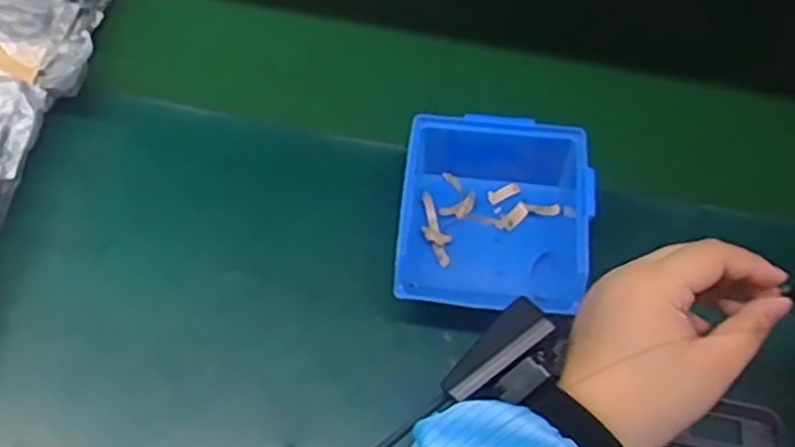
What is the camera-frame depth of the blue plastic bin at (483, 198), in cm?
54.1
